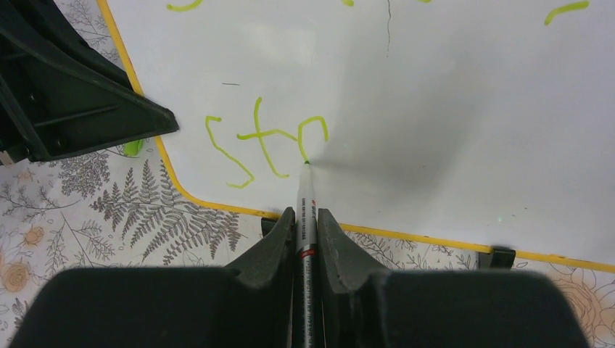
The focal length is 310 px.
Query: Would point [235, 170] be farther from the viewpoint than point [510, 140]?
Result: yes
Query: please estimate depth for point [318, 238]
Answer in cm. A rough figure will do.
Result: 12
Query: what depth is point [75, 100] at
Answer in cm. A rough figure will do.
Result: 20
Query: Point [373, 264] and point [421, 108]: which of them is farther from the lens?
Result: point [421, 108]
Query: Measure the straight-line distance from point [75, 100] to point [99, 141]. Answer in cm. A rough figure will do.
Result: 3
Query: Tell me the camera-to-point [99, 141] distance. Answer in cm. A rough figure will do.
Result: 21
